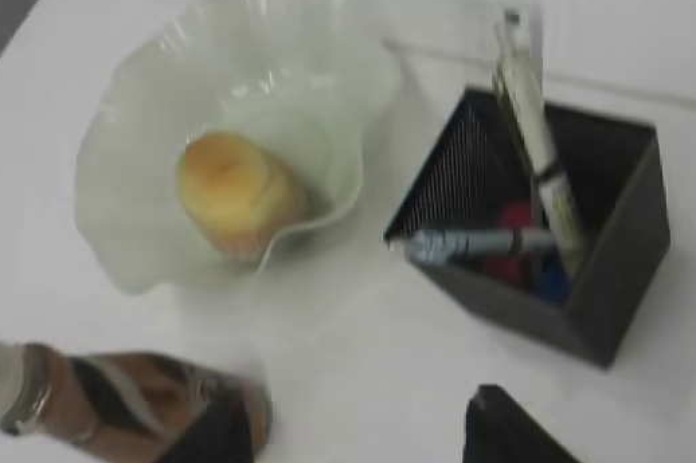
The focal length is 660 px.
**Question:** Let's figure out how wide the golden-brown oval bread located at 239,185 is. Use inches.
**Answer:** 2.2 inches.

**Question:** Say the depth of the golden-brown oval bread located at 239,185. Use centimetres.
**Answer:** 33.2 centimetres.

